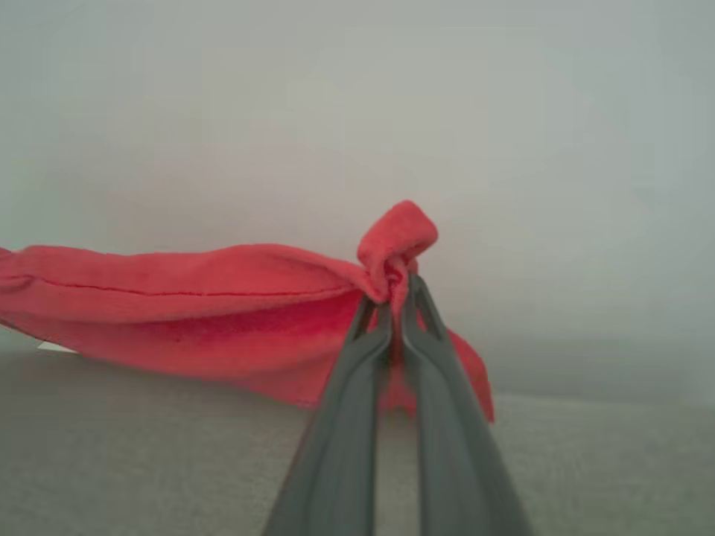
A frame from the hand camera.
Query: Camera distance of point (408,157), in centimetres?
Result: 29.1
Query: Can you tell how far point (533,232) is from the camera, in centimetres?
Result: 30.8
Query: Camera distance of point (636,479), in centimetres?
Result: 18.3
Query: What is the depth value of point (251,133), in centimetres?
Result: 30.7
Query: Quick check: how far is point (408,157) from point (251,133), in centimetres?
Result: 13.1
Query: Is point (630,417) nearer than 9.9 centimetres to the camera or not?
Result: Nope.
